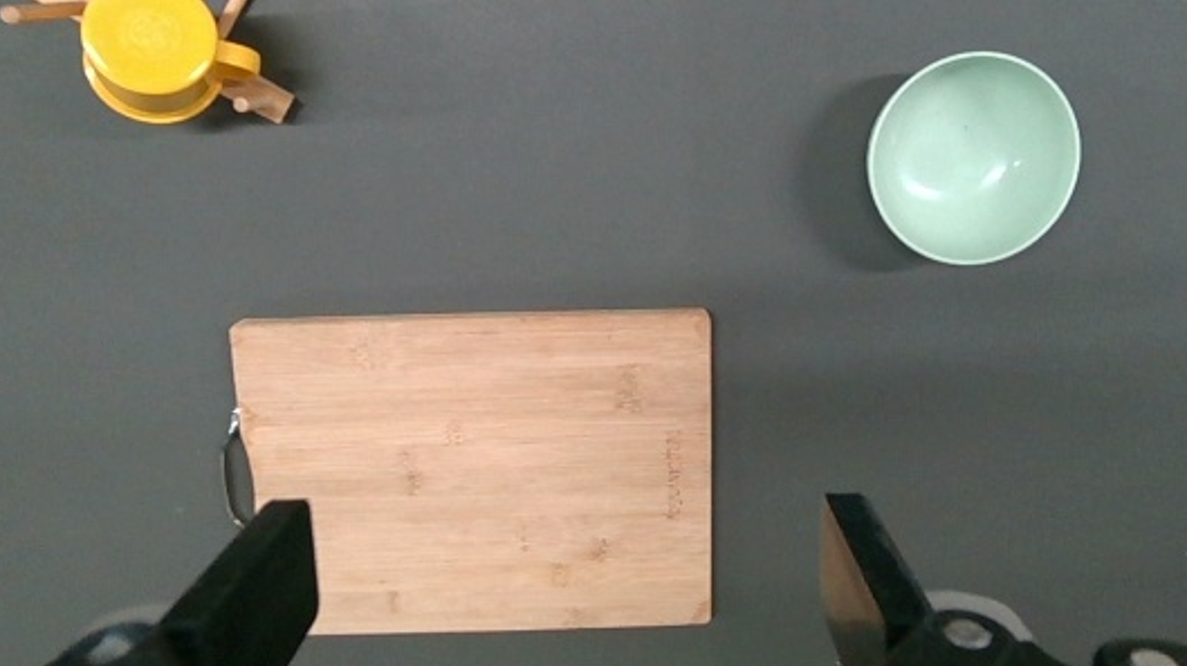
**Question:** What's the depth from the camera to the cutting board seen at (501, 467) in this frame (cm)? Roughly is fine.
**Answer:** Around 61 centimeters.

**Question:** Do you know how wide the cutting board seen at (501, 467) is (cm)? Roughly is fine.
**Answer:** It measures about 32 centimeters.

